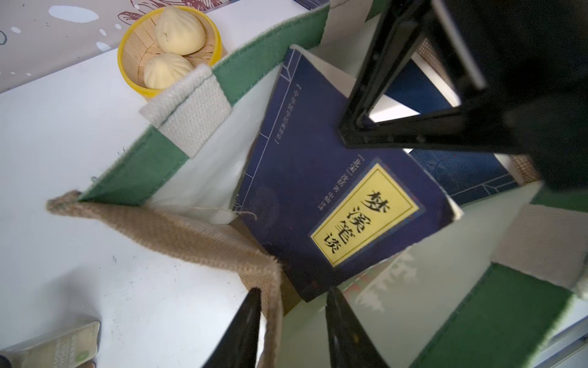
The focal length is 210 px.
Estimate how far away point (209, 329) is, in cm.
28.2
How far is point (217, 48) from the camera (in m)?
0.321
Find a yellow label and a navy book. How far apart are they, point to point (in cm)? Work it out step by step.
Yellow label: at (376, 206), depth ≈ 12.7 cm
Navy book: at (341, 205), depth ≈ 14.4 cm
Gap in the image plane ≈ 1.7 cm
Depth gap = 14.4 - 12.7 = 1.7 cm
Total distance = √(gap in the image plane² + depth gap²) = √(1.7² + 1.7²) = 2.4 cm
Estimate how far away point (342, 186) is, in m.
0.139
